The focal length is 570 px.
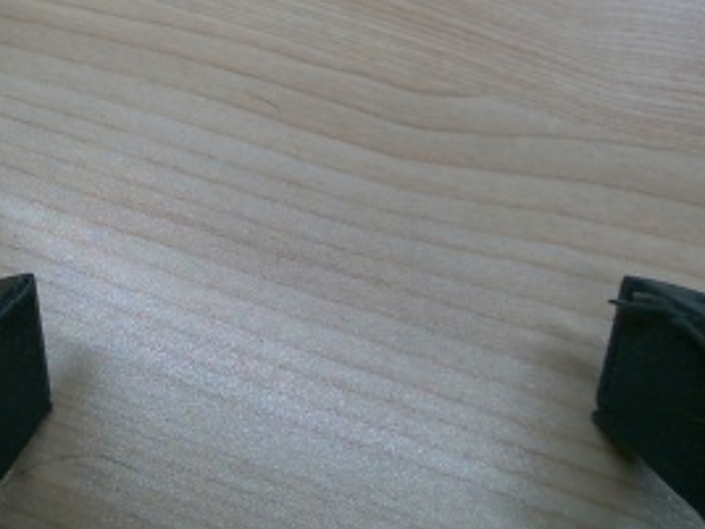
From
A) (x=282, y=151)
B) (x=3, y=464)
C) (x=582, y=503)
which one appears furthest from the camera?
(x=282, y=151)

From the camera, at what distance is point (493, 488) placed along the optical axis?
0.311 ft

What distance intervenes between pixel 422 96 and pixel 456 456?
0.247ft

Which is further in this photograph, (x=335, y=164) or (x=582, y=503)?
(x=335, y=164)

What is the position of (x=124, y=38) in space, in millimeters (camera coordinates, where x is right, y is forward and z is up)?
(-53, 127, 53)

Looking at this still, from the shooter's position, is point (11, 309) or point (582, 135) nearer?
point (11, 309)

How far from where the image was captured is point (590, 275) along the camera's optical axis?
0.114 m

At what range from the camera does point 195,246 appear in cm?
10.6

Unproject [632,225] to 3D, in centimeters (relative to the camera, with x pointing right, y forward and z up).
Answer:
(5.4, 12.0, 0.8)

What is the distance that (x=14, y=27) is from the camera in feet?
0.409

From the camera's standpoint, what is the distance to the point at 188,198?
11.0 centimetres

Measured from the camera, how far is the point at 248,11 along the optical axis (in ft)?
0.440

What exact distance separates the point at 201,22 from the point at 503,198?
0.080 m

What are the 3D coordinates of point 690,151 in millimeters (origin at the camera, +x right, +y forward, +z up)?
(69, 130, 24)

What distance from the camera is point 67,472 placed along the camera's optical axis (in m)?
0.086

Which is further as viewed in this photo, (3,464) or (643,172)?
(643,172)

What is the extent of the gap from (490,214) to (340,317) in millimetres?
37

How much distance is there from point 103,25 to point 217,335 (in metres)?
0.083

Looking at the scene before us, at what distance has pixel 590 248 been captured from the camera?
0.382ft

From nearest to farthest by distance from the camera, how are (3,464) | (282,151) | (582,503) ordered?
(3,464)
(582,503)
(282,151)

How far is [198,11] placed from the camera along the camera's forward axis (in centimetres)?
13.2

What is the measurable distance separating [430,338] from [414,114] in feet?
0.164
